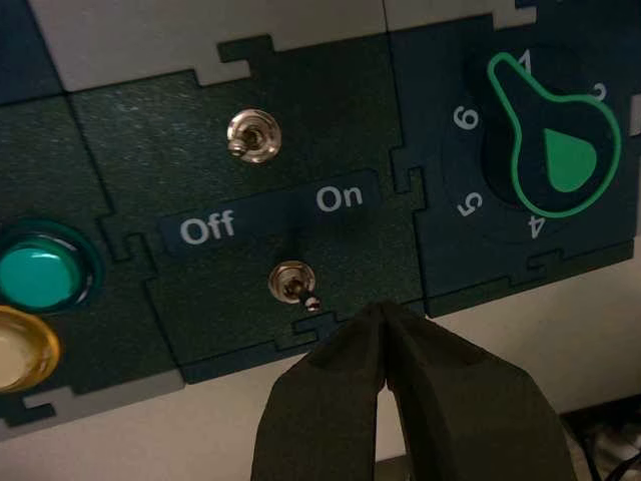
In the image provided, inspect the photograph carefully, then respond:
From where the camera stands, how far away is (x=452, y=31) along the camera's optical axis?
0.143 meters

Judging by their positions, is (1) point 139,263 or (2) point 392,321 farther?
(1) point 139,263

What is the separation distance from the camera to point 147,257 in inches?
6.01

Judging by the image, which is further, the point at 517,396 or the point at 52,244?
the point at 52,244

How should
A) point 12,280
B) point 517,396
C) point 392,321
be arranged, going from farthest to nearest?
point 12,280, point 392,321, point 517,396

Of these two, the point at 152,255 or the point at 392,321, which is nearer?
the point at 392,321

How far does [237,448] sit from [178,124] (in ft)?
0.777

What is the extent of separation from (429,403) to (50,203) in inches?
5.06

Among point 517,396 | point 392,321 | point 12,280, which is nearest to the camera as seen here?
point 517,396

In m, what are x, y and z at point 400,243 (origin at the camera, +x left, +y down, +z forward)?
(-0.031, 0.001, 0.165)

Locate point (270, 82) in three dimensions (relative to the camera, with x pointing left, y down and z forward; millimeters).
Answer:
(15, -50, 140)

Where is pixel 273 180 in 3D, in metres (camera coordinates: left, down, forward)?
(0.016, -0.020, 0.151)

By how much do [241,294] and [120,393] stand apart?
60mm

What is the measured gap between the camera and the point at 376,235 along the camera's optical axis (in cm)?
16.2

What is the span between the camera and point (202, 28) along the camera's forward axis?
133 millimetres

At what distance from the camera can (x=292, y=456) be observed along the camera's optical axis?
0.069 m

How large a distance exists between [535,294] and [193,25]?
26.7cm

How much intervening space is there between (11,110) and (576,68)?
0.187 meters

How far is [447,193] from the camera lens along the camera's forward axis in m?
0.161

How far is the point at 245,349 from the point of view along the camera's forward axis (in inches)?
6.69

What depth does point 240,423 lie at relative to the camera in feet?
0.952

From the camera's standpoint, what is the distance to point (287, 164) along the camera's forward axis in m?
0.150

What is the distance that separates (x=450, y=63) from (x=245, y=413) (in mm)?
243
